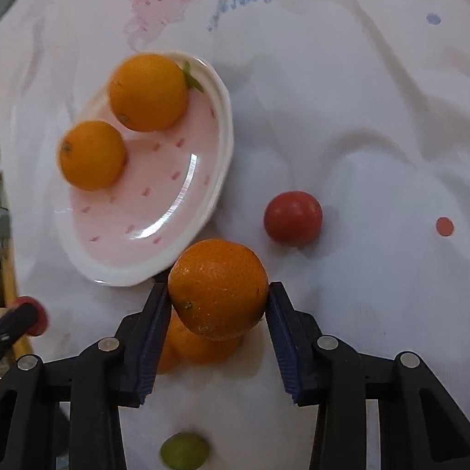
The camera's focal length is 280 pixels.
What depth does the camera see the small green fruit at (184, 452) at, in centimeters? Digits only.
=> 13.8
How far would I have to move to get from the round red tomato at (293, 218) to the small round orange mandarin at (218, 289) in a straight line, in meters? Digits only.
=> 0.056
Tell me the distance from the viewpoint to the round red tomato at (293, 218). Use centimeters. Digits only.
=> 13.5
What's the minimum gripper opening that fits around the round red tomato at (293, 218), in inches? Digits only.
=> 1.2
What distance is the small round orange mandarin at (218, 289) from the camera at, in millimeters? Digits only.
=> 101
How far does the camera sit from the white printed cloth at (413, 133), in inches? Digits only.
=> 4.7
